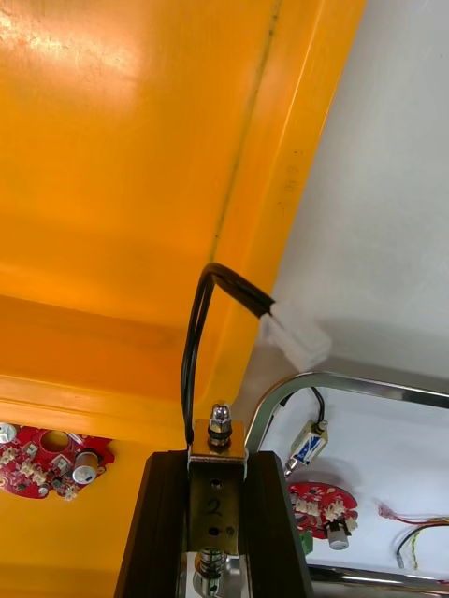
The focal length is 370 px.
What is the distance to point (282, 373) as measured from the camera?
0.26 metres

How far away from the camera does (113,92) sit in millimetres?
186

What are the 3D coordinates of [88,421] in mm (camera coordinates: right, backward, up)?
(-64, -185, -67)

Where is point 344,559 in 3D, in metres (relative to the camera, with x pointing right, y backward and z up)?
(0.124, -0.349, -0.259)

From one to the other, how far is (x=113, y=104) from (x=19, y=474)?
0.840 feet

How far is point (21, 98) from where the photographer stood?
0.18 m

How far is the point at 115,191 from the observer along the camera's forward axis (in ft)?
0.67

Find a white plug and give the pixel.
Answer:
(295, 338)

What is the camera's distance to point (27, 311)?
22.2 cm

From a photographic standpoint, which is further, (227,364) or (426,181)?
(426,181)

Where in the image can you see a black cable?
(198, 327)

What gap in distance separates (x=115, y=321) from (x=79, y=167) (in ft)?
0.31

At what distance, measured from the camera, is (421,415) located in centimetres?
28.2

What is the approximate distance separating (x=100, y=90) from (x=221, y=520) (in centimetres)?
19.4

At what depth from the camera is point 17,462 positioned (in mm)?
258

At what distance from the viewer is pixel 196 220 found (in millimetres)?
214

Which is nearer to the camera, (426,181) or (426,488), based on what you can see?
(426,181)

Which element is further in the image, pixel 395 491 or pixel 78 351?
pixel 395 491

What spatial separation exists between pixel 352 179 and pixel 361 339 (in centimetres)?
10.9
